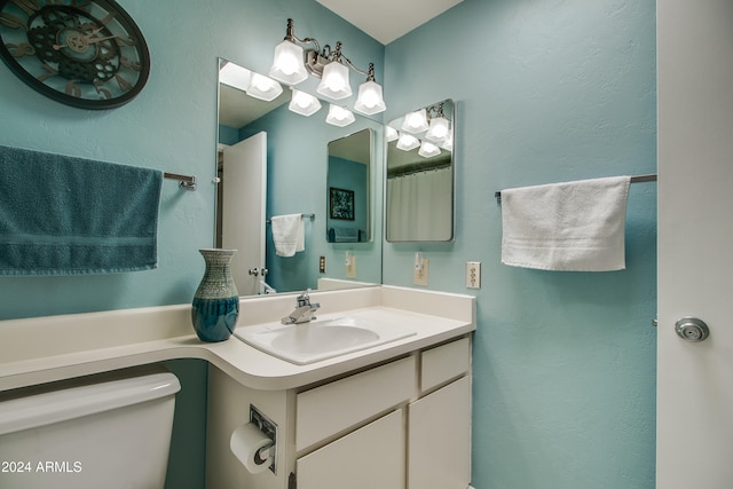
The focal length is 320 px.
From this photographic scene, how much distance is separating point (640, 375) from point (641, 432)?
188 mm

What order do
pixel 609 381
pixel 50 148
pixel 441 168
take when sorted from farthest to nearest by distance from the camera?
pixel 441 168
pixel 609 381
pixel 50 148

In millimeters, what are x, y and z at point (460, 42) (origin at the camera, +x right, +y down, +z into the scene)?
(465, -992, 1577)

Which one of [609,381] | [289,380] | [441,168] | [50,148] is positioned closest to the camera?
[289,380]

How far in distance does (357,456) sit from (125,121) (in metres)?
1.31

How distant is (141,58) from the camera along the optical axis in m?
1.07

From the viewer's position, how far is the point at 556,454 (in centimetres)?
125

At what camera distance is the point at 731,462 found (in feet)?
2.67

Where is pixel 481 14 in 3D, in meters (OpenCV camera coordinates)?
(0.54, -1.08, 1.50)

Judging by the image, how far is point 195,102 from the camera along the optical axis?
120 cm

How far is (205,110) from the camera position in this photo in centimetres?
123

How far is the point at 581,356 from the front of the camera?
1.20 meters

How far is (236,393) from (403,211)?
3.89ft

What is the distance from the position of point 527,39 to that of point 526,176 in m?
0.58

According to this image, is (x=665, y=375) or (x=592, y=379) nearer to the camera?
(x=665, y=375)

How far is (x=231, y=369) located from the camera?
0.88m

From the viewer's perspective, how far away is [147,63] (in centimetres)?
107

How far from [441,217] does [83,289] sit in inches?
56.4

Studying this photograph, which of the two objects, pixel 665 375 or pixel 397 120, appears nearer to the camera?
pixel 665 375

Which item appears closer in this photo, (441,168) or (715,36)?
(715,36)

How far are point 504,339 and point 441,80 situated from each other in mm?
1301

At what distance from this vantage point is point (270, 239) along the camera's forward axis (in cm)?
143

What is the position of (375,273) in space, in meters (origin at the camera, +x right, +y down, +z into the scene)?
(0.05, 0.17, 1.88)
